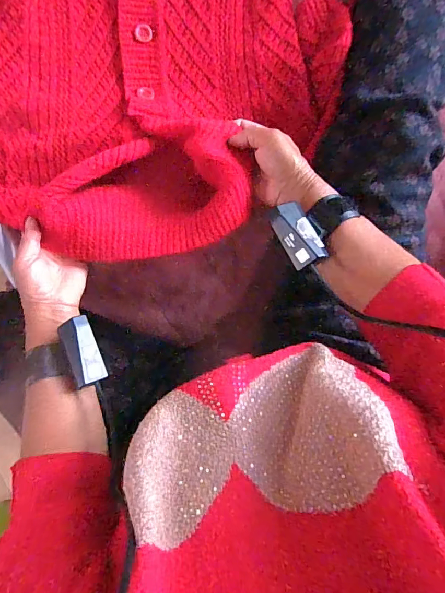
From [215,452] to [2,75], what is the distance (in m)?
0.527

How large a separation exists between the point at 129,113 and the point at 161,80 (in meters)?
0.082

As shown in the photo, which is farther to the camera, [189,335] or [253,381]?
[189,335]

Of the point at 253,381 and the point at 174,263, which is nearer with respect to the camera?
the point at 253,381

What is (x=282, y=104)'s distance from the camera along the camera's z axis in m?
0.516

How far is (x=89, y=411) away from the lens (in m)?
0.388

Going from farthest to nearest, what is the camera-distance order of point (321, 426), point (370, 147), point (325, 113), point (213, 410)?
point (325, 113) → point (370, 147) → point (213, 410) → point (321, 426)

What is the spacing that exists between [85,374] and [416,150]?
1.439 feet

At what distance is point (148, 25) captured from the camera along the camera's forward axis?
48.0cm

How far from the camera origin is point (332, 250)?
395mm

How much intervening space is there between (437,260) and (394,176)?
0.219 m

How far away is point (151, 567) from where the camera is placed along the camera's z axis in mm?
221

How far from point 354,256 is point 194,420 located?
0.706ft

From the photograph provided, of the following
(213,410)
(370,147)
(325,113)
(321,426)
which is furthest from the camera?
(325,113)

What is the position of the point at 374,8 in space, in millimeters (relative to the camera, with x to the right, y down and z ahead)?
(193, -371, 477)

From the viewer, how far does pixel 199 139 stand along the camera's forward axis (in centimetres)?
43.7

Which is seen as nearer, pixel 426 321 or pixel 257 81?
pixel 426 321

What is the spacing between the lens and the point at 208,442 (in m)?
0.307

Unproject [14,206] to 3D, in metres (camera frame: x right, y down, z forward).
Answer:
(-0.291, -0.126, 0.489)

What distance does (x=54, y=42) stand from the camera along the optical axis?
1.524 ft

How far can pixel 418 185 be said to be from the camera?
1.503ft

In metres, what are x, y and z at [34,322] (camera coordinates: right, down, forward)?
(-0.214, 0.028, 0.412)

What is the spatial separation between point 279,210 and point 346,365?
16.1cm
